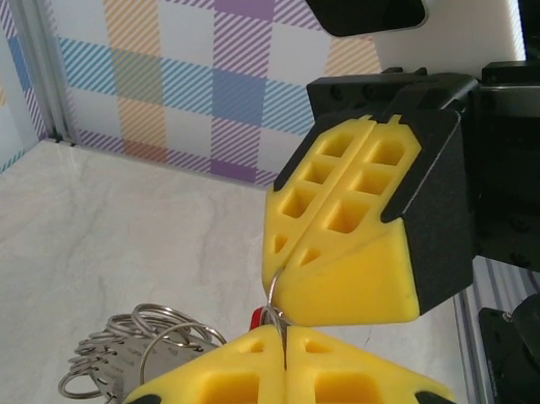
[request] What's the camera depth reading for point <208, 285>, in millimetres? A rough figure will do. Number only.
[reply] 530
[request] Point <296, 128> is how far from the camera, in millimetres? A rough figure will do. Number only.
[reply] 682
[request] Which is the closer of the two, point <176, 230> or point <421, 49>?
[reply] point <421, 49>
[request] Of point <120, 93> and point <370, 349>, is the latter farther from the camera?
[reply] No.
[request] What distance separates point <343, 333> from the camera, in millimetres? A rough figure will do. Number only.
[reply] 496
